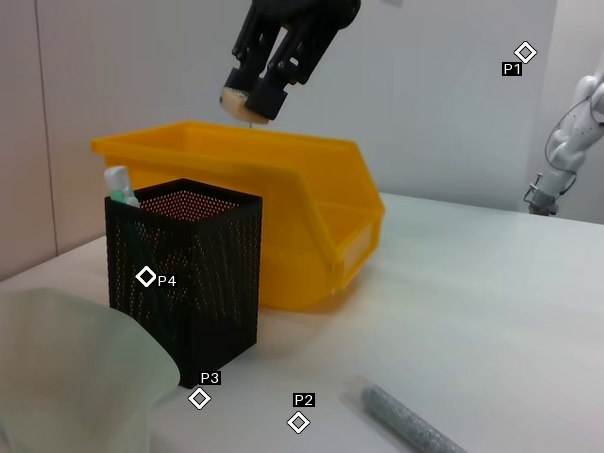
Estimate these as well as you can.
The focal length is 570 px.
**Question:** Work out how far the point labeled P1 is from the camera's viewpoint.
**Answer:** around 29.0 in

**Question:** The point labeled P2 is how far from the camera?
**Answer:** around 13.0 in

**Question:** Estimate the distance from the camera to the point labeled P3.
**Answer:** around 13.7 in

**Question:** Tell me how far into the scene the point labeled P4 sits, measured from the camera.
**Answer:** around 13.7 in

